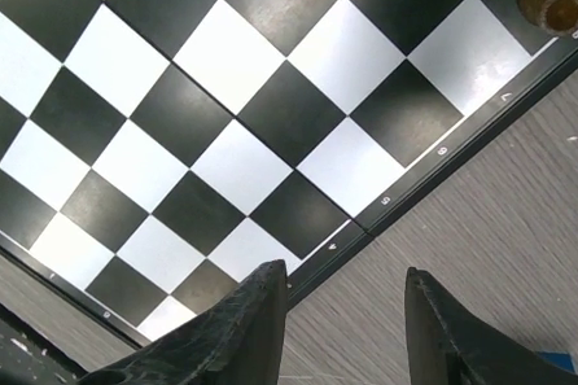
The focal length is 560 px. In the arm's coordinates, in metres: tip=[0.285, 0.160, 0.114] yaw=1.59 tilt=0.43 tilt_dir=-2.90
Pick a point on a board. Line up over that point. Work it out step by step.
Board: pixel (173, 84)
Spot straight below the gripper: (367, 162)
Error right in the picture ≈ -0.077 m
Error up in the picture ≈ 0.029 m
Picture right, in the arm's axes = (cos(yaw), sin(yaw)) = (cos(1.59), sin(1.59)) = (-0.019, 1.000)
Picture up, in the arm's axes = (-sin(yaw), cos(yaw)) = (-1.000, -0.019)
Move = error right × picture right + error up × picture up = -0.077 × (-0.019, 1.000) + 0.029 × (-1.000, -0.019) = (-0.028, -0.078) m
New position = tip + move = (0.285, 0.160) + (-0.028, -0.078) = (0.257, 0.082) m
Distance to move = √((-0.028)² + (-0.078)²) = 0.083 m
Already lined up (within 0.02 m)? 0.083 ≥ 0.02, so no
